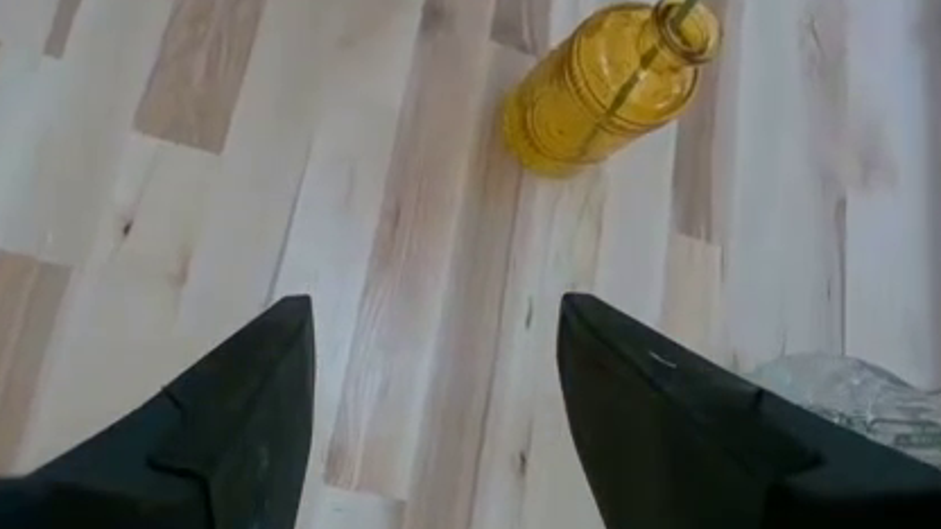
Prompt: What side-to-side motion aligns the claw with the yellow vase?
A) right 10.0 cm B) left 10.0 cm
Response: A)

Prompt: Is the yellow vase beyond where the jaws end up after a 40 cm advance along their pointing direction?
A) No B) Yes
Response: A)

